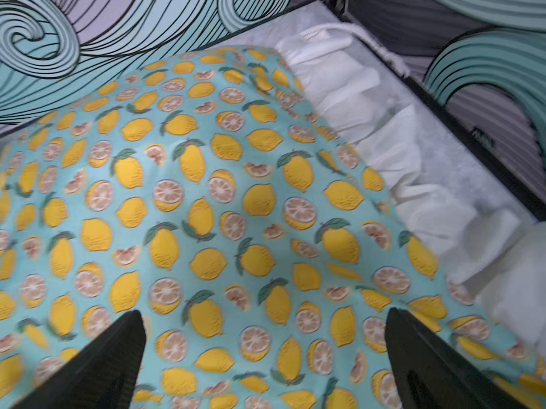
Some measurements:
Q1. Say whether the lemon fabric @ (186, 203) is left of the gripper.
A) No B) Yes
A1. B

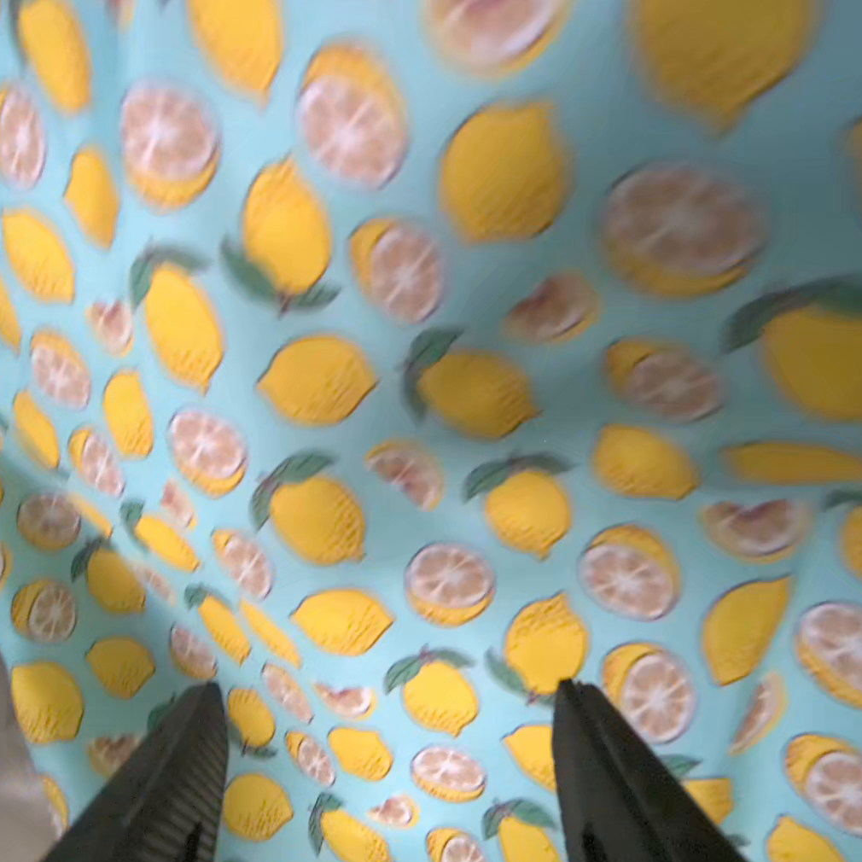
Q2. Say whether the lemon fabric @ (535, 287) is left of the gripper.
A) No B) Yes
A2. A

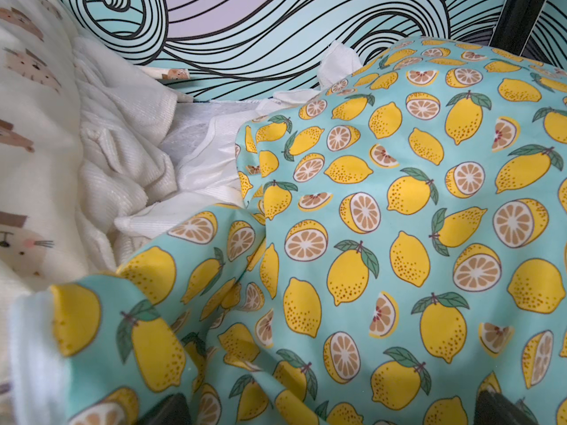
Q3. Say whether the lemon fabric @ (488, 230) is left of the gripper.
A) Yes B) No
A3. B

